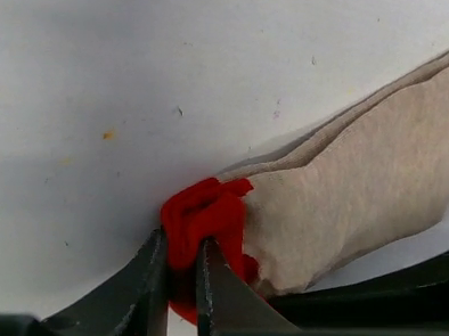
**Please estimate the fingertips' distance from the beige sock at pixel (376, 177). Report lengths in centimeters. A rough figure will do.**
About 9 centimetres.

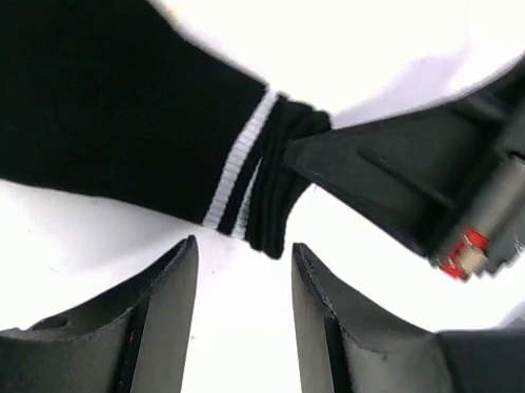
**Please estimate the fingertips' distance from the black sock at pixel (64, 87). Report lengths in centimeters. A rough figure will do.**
About 9 centimetres.

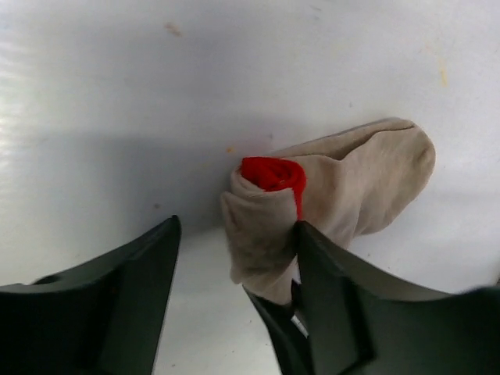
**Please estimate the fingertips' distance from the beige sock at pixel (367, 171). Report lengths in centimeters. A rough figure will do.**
About 9 centimetres.

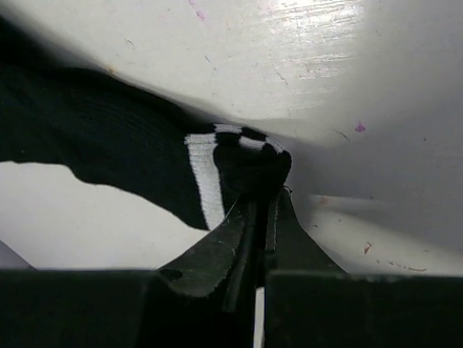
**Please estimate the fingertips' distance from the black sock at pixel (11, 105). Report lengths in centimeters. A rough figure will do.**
About 12 centimetres.

